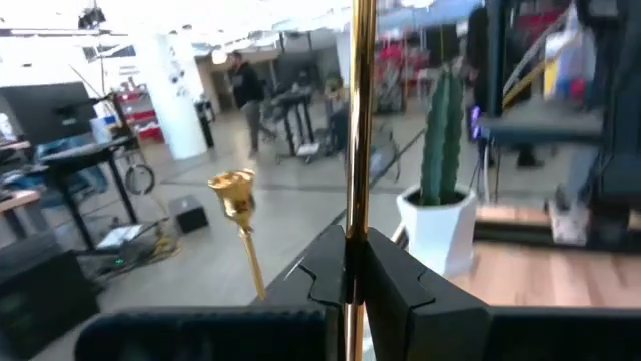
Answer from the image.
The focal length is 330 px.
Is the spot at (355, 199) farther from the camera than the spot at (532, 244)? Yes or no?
No.
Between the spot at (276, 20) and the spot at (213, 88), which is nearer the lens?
spot at (276, 20)
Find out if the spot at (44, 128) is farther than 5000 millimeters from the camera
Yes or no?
No.
